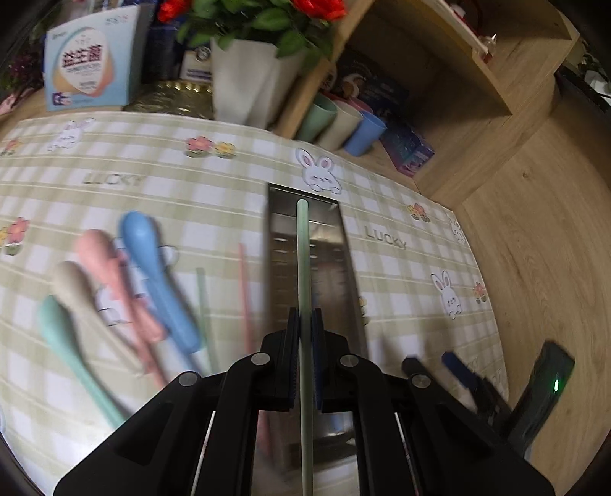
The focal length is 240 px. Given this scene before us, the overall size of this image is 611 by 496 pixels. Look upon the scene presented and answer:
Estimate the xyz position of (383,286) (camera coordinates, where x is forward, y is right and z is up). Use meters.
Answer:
(0.306, 0.108, -0.045)

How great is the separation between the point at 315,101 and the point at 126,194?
0.369 meters

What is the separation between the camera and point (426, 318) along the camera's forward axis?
31.2 cm

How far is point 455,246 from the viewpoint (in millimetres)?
489

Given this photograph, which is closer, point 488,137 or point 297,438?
point 297,438

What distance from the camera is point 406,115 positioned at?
0.628m

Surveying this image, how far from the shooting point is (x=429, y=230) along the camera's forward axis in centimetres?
45.7

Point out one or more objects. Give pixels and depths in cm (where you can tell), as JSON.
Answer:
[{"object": "pink chopstick", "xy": [243, 282], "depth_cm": 22.7}, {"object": "beige spoon", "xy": [70, 280]}, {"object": "steel tray", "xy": [278, 244], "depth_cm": 26.9}, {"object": "blue-white box", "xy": [89, 72]}, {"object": "green chopstick", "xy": [201, 298], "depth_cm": 20.0}, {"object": "green spoon", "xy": [57, 327]}]

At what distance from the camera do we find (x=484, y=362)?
33.3 centimetres

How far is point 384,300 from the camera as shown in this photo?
0.966 ft

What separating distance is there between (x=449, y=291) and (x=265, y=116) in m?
0.474

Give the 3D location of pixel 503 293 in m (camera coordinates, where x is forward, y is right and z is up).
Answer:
(0.429, 0.507, -0.101)

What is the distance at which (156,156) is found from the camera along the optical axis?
10.08 inches

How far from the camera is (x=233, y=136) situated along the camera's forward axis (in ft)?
1.099

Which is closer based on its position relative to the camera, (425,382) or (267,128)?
(425,382)

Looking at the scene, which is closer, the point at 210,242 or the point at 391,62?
the point at 210,242

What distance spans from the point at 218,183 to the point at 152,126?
0.581 feet

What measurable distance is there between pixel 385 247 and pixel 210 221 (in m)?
0.255
